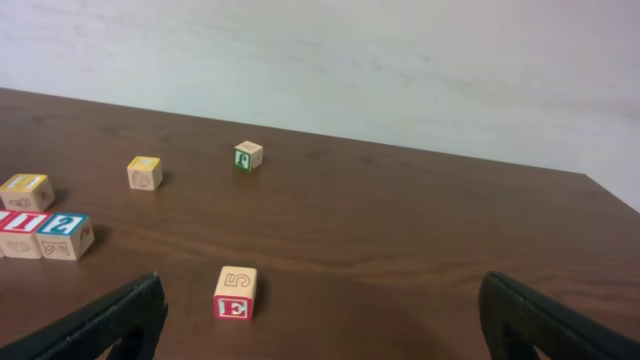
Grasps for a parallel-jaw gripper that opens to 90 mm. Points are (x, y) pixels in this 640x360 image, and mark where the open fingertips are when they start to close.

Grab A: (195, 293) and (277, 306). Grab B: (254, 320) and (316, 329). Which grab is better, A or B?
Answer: A

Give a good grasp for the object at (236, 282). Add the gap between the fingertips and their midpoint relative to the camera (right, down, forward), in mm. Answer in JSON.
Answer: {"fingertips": [[206, 297], [266, 302]], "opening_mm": 51, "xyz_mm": [-68, 104, 276]}

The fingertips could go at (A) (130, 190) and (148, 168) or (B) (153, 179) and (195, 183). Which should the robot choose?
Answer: A

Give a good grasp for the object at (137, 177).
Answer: [[124, 177], [167, 182]]

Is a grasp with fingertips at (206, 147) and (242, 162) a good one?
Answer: No

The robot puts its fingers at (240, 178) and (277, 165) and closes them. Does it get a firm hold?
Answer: No

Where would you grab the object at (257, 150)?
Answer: [[230, 153], [267, 169]]

